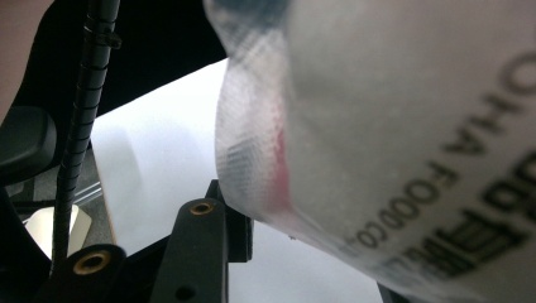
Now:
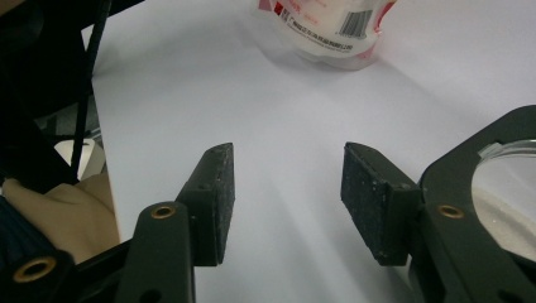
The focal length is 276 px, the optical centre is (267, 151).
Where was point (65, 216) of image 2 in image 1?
out of view
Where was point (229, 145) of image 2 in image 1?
on the gripper
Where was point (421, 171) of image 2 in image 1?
out of view
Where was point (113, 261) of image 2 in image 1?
on the gripper
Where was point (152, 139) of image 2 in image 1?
hidden
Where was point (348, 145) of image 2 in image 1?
on the gripper
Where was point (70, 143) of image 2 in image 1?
[50, 211]
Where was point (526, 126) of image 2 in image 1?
out of view
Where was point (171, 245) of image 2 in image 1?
on the gripper
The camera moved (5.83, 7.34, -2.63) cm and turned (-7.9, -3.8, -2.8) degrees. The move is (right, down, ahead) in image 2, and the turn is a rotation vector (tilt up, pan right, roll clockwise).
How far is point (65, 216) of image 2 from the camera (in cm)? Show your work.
Match in image 1: out of view, so can't triangulate
Estimated depth ≈ 23.3 cm
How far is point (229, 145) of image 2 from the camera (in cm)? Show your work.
Match in image 1: it moves with the camera, so can't triangulate
Estimated depth ≈ 11.1 cm
